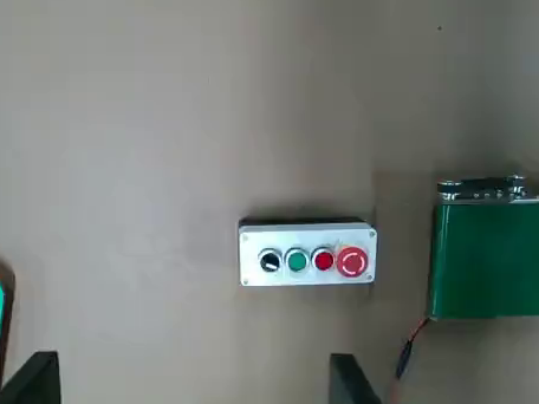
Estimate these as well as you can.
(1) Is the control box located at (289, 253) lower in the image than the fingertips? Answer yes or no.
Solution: no
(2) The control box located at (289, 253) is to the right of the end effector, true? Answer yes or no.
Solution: yes
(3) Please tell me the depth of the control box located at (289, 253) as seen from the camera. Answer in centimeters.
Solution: ~56.7 cm
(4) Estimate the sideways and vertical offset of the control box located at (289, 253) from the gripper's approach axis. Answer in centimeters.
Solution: 8.4 cm right, then 5.2 cm down
